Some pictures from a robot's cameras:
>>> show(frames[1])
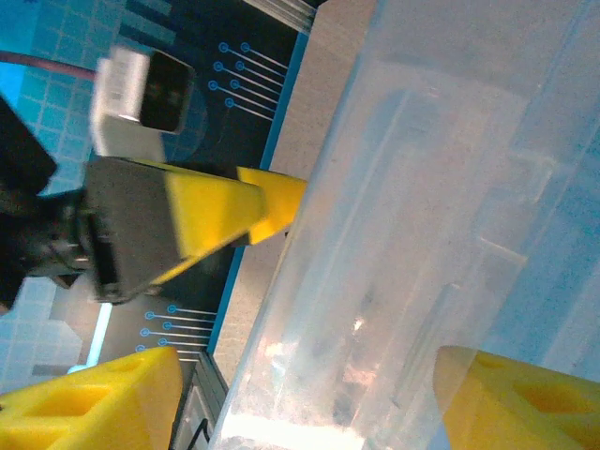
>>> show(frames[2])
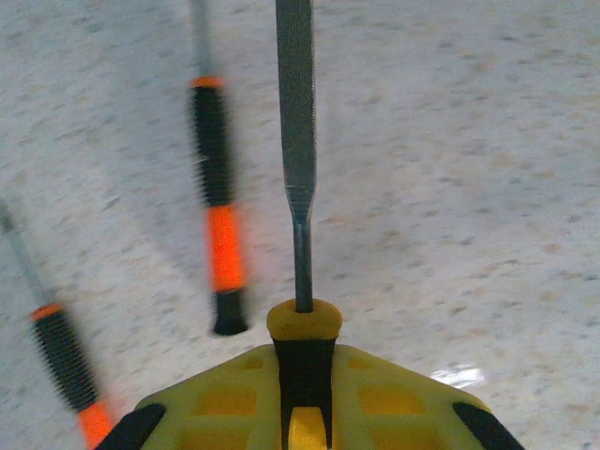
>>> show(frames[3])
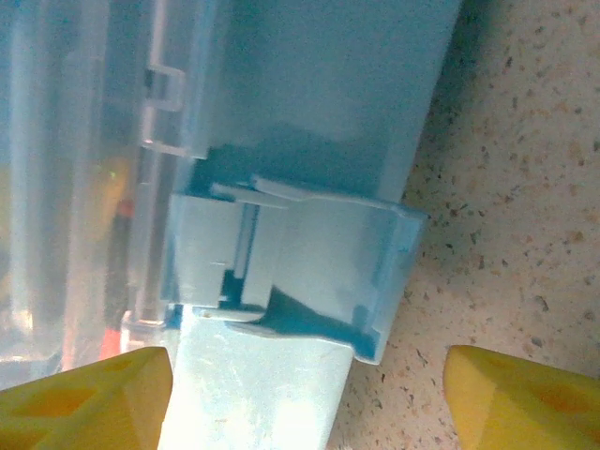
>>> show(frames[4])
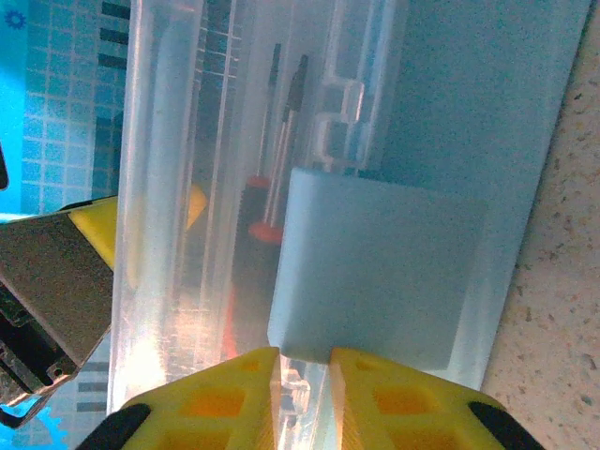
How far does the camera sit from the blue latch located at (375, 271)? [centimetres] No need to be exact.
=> 9
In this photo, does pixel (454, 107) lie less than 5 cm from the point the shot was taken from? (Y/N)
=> N
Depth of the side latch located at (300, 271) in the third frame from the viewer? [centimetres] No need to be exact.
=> 10
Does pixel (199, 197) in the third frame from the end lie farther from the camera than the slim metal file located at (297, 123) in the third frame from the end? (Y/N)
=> Y
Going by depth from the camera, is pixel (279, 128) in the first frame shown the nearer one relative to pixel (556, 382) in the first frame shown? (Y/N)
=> N
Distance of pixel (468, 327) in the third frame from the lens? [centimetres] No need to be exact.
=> 12
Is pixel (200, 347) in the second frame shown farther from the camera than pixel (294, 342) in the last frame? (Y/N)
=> Y
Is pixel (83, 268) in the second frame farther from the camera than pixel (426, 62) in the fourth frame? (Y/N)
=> Y
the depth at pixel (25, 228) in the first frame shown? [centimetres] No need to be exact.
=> 23
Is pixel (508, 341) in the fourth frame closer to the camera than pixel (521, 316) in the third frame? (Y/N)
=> N
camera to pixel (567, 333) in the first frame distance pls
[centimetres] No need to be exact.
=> 23
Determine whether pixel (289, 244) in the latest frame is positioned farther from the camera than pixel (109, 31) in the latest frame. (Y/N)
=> N
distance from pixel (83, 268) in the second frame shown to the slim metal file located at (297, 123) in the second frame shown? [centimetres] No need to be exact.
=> 13
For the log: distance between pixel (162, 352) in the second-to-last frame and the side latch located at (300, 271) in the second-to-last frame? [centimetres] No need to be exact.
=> 4
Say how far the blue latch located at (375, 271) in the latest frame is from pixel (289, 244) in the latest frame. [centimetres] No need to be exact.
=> 2
